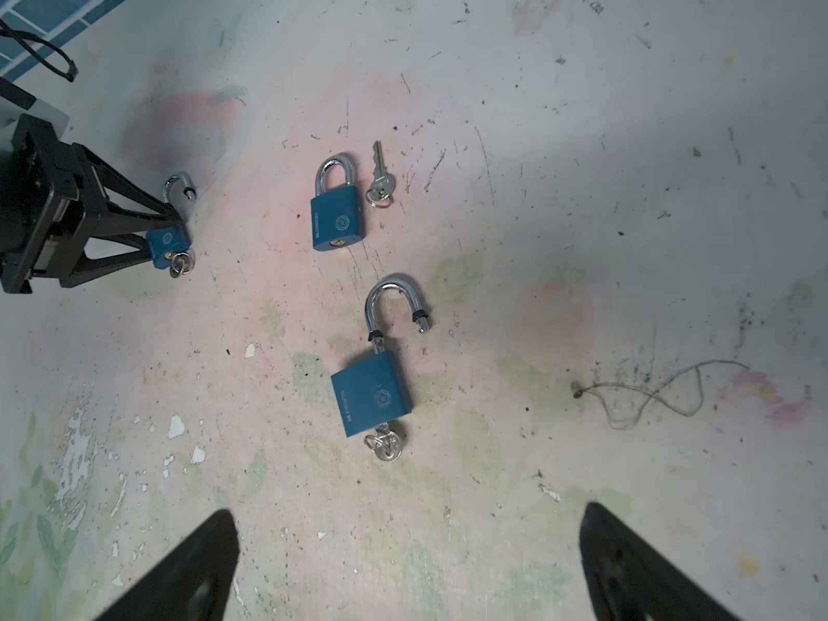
<question>If you slide a sheet of paper down over the printed photo from its top edge, which of the blue padlock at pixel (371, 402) or the key at pixel (379, 195) gets hidden first?</question>
<answer>the key</answer>
<question>Cropping away the upper part of the picture bit by bit, which of the key at pixel (379, 195) or the blue padlock is the last to remain?</question>
<answer>the blue padlock</answer>
